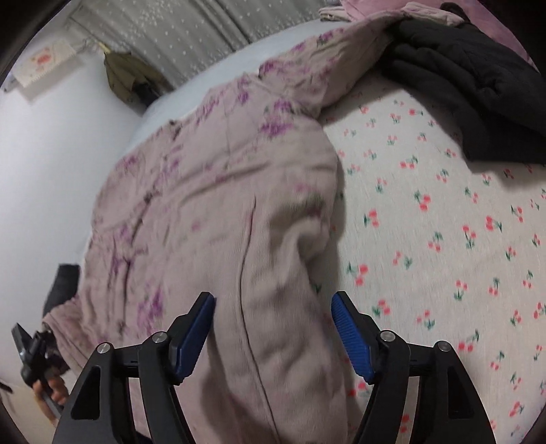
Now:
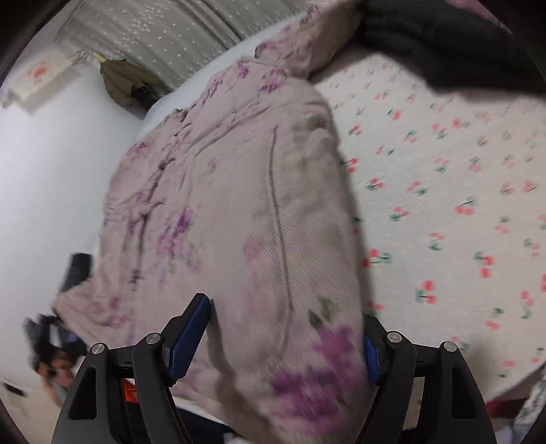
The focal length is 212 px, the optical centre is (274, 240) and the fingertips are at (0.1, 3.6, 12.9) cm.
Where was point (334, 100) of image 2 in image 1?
[347, 156]
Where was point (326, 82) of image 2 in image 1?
[340, 124]
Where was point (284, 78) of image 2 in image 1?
[290, 117]
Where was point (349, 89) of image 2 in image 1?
[367, 141]
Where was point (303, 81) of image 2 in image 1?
[312, 123]
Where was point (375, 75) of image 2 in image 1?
[400, 124]
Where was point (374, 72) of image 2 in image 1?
[400, 119]
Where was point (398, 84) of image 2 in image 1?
[428, 144]
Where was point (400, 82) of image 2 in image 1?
[431, 142]
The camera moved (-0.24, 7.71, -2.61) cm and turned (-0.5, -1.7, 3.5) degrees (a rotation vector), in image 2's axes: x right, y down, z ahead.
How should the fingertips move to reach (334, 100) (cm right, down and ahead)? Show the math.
In image 1: (347, 156)
Lens distortion: too large to triangulate
Estimated depth ≈ 17.8 cm
Right of the camera ≈ 6.2 cm
Down from the camera ≈ -14.4 cm
From the fingertips = (right, down, depth) − fingertips = (6.2, -14.4, 17.8) − (0.1, 3.6, 12.9) = (6.1, -18.0, 4.9) cm
Is that point where the fingertips would close? no
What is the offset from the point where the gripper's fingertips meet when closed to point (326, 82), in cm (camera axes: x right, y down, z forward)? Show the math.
In image 1: (340, 124)
Lens distortion: too large to triangulate
Estimated depth ≈ 20.2 cm
Right of the camera ≈ 6.5 cm
Down from the camera ≈ -19.5 cm
From the fingertips = (right, down, depth) − fingertips = (6.5, -19.5, 20.2) − (0.1, 3.6, 12.9) = (6.4, -23.1, 7.3) cm
Is that point where the fingertips would close? no
